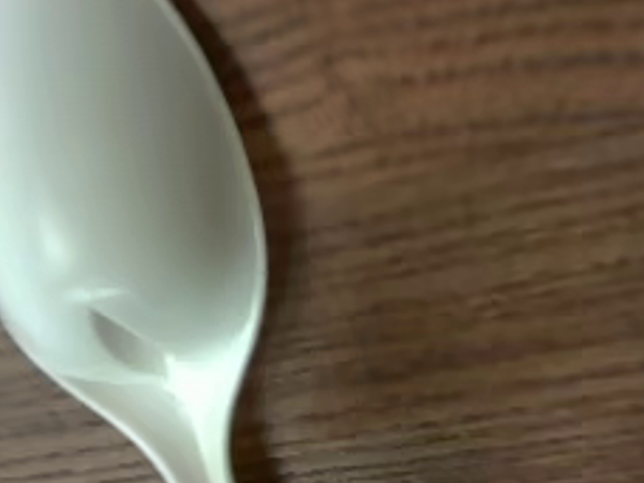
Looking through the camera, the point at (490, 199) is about 4 inches away.
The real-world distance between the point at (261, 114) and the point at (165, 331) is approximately 1 inch.
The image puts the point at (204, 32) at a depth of 4 inches.
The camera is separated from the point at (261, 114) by 4 inches.
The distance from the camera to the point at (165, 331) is 4 inches.
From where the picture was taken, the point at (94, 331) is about 4 inches away.
